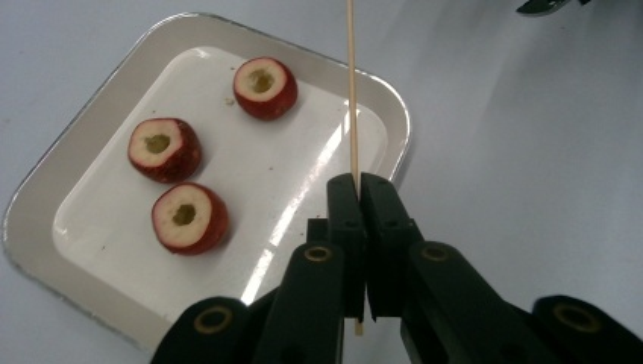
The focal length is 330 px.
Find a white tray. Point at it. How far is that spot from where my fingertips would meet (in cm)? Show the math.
Where the fingertips would meet: pixel (349, 203), depth ≈ 11.4 cm
White tray: pixel (81, 244), depth ≈ 15.6 cm
Ahead = object depth − fingertip depth = 15.6 − 11.4 = 4.2 cm
Right of the fingertips ≈ -12.5 cm
Down from the fingertips ≈ 2.3 cm
Total distance = √(ahead² + right² + down²) = √(4.2² + (-12.5)² + 2.3²) = 13.4 cm
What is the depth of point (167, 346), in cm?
5.1
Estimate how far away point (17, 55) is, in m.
0.20
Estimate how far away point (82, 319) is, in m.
0.15
